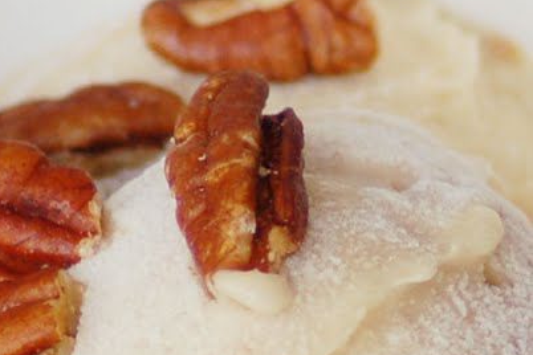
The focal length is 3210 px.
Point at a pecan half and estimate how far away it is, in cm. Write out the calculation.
Pixel: (267, 33)
Endpoints: (143, 31), (377, 33)
Apparent size = √((377 - 143)² + (33 - 31)²) = 234 px
Real size ≈ 2.9 cm
Distance = focal length × real size / apparent size = 3210 × 2.9 / 234 = 39.8 cm
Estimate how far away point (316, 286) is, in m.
0.329
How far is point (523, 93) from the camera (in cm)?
38.9
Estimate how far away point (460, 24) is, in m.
0.400
